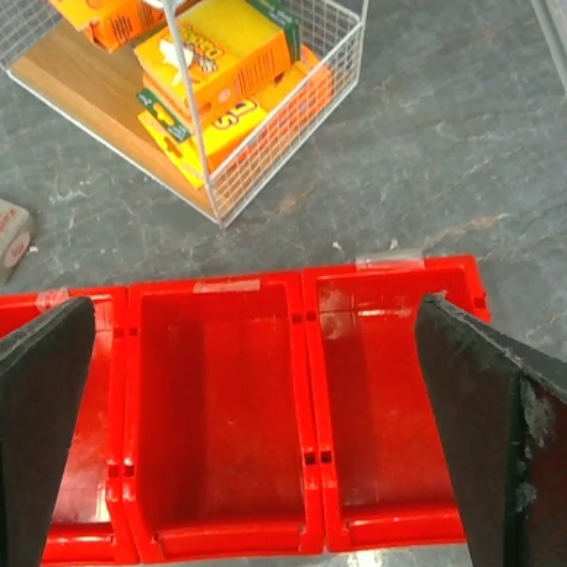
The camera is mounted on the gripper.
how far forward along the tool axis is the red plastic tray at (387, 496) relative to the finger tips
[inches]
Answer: 1.4 inches.
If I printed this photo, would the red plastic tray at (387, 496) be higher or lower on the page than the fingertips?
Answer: Lower.
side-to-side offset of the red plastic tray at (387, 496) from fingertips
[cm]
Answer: Right by 9.3 centimetres.
